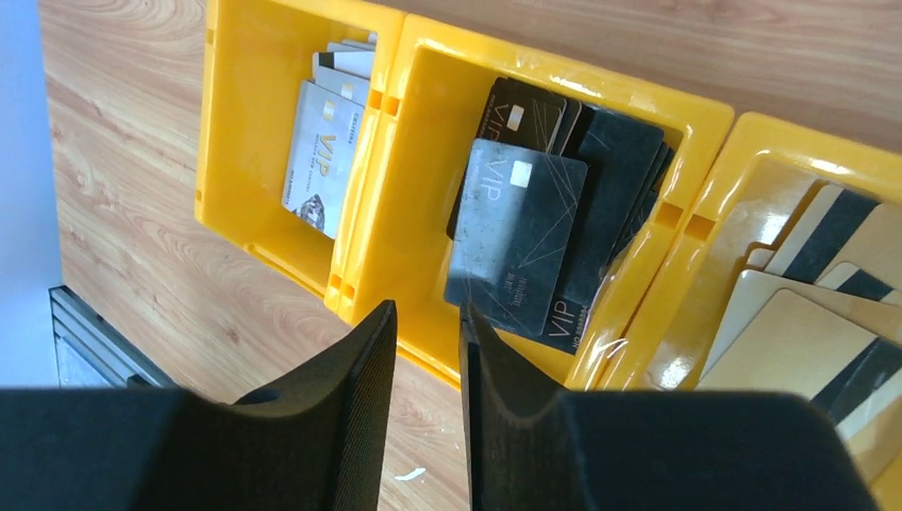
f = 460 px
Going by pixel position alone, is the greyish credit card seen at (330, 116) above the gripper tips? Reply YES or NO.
YES.
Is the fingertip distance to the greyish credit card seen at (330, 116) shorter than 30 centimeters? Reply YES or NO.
YES.
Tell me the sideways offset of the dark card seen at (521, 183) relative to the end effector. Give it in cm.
For the dark card seen at (521, 183): 4.0 centimeters to the right.
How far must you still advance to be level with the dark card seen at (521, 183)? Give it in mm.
78 millimeters from the fingertips.
